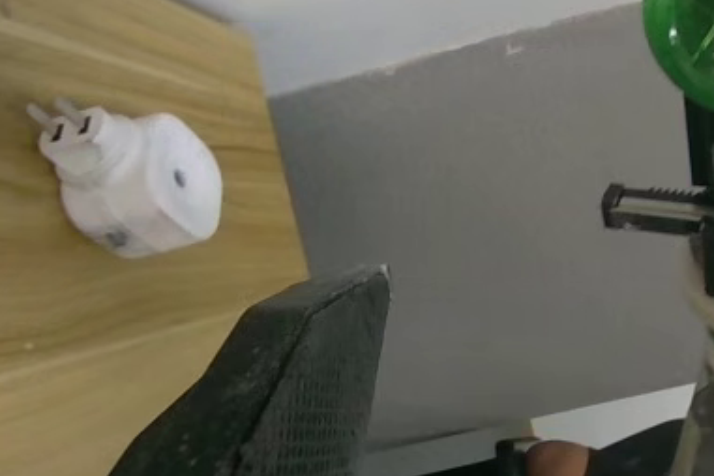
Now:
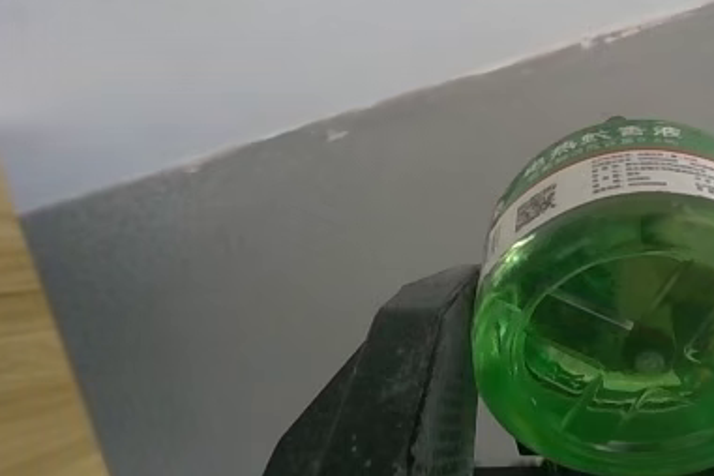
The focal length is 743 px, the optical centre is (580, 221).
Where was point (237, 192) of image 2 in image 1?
[424, 95]
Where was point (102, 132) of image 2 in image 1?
[327, 28]
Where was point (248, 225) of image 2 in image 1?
[431, 126]
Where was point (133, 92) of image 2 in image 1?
out of view
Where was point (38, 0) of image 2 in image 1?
out of view
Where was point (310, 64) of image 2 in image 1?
out of view
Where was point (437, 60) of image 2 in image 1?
out of view
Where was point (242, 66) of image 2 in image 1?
out of view
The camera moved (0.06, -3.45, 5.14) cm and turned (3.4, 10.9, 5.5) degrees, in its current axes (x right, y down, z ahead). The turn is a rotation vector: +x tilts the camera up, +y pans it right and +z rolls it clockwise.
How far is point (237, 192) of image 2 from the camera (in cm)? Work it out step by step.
Match in image 1: (424, 95)
Lens distortion: small
Without the rotation = (424, 95) rotated by (-3.4, -10.9, -5.5) degrees = (260, 157)
Disparity in y = 157 − 192 = -35 px
Pixels from centre = 157 − 221 = -64 px
Depth = (focal length × move down − pixels from centre × move ahead) ÷ disparity = (743 × (-3.45) − (-64) × 5.14) ÷ (-35) = (-2563.35 − (-328.96)) ÷ (-35) = -2234.39 ÷ (-35) = 63.8 cm
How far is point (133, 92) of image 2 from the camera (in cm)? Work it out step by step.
Match in image 1: out of view, so can't triangulate
Depth by eye ≈ 44.1 cm
